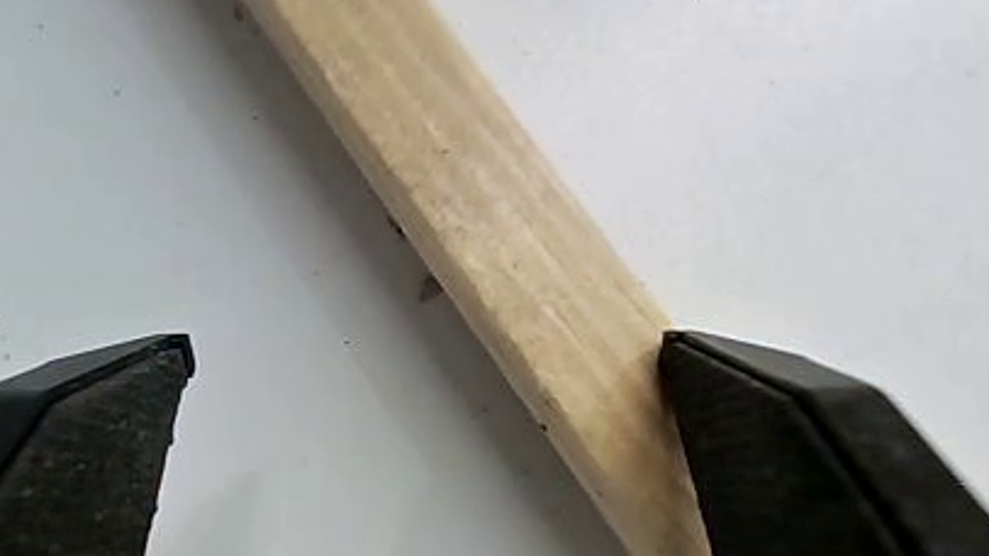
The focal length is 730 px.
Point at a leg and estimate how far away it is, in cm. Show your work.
Pixel: (403, 135)
Edges: (397, 222), (525, 132)
Apparent size = √((525 - 397)² + (222 - 132)²) = 156 px
Real size ≈ 2.3 cm
Depth = focal length × real size / apparent size = 730 × 2.3 / 156 = 10.8 cm
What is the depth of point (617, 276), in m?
0.102
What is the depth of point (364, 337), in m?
0.125
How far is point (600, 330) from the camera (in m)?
0.101
